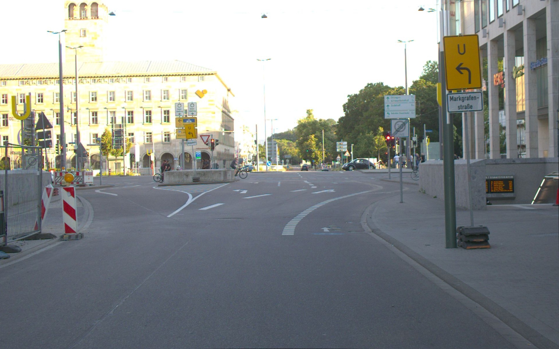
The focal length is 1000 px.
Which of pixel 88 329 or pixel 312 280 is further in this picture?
pixel 312 280

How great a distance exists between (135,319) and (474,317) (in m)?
3.24

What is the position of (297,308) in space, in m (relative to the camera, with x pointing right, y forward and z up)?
(0.20, 10.20, -1.40)

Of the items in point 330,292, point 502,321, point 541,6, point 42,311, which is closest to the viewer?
point 502,321

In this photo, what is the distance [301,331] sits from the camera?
8.82 m

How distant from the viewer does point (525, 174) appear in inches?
1523

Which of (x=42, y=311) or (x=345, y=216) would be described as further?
(x=345, y=216)

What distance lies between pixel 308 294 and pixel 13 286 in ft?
13.1

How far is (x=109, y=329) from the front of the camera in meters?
8.85

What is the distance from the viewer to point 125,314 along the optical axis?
9850mm

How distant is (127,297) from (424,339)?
12.8 feet

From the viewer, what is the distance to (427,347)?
26.5ft

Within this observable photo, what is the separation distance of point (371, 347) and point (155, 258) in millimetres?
7977

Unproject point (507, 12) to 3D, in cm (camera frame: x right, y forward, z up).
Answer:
(1473, 6380, 1012)

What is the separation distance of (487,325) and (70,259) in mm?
8855

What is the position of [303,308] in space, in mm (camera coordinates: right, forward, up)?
(267, 10167, -1395)

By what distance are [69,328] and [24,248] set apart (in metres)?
9.37

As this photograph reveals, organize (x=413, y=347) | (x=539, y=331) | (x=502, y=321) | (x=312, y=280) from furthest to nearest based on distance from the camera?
(x=312, y=280) → (x=502, y=321) → (x=539, y=331) → (x=413, y=347)

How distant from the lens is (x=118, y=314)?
9890mm

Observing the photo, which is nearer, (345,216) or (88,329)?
(88,329)

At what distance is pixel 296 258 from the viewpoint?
15.7 meters

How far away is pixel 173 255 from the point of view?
16.2 metres

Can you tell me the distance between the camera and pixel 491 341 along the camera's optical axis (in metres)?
8.33
